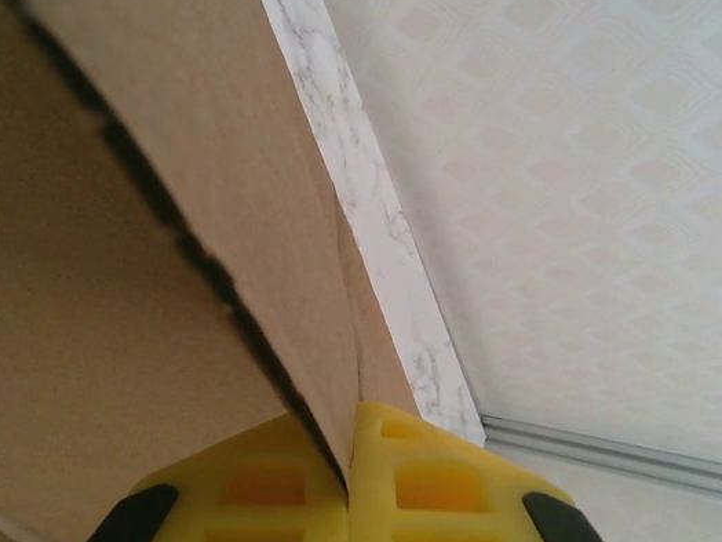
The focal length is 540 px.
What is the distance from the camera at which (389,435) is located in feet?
0.267

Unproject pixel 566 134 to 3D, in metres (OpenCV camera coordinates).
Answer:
(0.143, -0.095, 0.377)

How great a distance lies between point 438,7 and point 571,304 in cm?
31.9

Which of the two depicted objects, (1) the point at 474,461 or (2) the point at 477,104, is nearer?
(1) the point at 474,461

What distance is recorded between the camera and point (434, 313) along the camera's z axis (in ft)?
1.838

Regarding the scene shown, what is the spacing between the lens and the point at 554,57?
0.336 m

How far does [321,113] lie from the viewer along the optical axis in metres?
0.352

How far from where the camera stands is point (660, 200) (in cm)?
39.2

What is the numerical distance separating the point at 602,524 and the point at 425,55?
2.125 ft

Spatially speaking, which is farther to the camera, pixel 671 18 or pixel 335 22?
pixel 335 22

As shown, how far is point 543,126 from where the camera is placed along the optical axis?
0.379 m

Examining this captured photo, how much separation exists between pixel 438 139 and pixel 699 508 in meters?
0.601

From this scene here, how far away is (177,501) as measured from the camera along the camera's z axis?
6.2 centimetres

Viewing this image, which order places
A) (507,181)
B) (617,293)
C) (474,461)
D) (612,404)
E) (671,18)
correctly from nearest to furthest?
(474,461) → (671,18) → (507,181) → (617,293) → (612,404)

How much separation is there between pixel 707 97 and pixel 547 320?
295 millimetres

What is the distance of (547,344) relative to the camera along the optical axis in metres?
0.608

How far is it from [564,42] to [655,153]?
0.335ft

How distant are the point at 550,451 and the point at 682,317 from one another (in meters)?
0.362

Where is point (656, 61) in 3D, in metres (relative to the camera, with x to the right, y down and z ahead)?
(0.172, -0.122, 0.314)

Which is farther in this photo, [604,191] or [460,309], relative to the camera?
[460,309]

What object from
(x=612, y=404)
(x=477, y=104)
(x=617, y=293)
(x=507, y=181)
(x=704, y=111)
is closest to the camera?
(x=704, y=111)

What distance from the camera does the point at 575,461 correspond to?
2.507ft

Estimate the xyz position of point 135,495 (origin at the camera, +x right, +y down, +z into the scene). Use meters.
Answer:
(-0.026, 0.026, 0.062)
